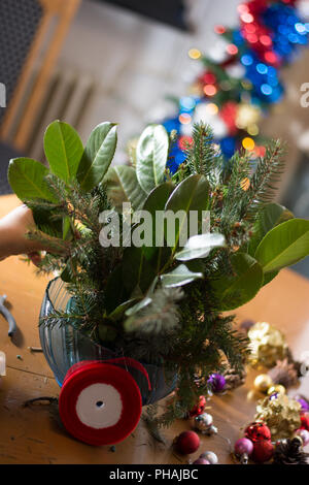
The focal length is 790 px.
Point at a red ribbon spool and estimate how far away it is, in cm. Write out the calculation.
Pixel: (101, 400)
Endpoints: (77, 439), (128, 358)
Size in pixels = √((128 − 77)² + (439 − 358)²) = 96 px
Real size ≈ 10.1 cm
Distance = focal length × real size / size in pixels = 790 × 10.1 / 96 = 83.1 cm
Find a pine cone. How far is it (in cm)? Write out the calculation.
Pixel: (284, 374)
Endpoints: (273, 367), (297, 382)
Size in pixels = √((297 − 273)² + (382 − 367)²) = 28 px
Real size ≈ 4.2 cm
Distance = focal length × real size / size in pixels = 790 × 4.2 / 28 = 118.5 cm
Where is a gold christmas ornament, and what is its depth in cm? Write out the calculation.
Pixel: (279, 415)
Endpoints: (261, 399), (295, 429)
Size in pixels = √((295 − 261)² + (429 − 399)²) = 45 px
Real size ≈ 5.9 cm
Distance = focal length × real size / size in pixels = 790 × 5.9 / 45 = 103.6 cm
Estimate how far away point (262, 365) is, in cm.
121.2
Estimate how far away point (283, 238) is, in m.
0.863
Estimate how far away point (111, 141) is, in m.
0.871
